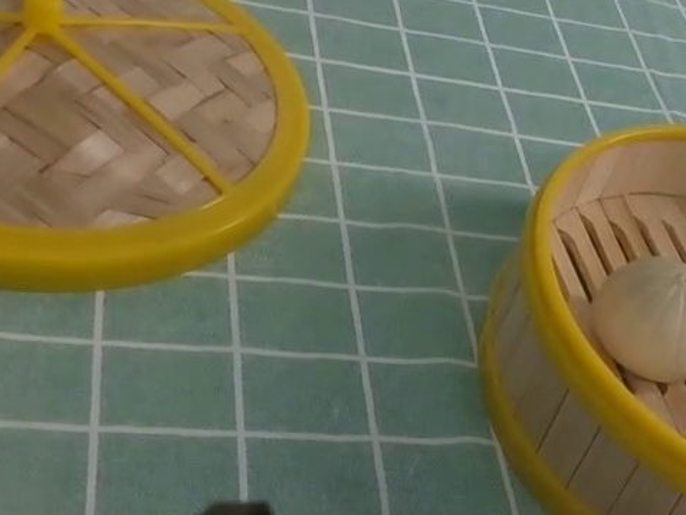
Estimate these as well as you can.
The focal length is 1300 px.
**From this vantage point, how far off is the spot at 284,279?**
52.0 centimetres

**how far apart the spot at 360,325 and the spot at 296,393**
4.7 centimetres

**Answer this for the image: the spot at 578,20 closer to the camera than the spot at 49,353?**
nope

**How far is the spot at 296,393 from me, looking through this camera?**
47.7 centimetres

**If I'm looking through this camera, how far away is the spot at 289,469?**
45.1 centimetres

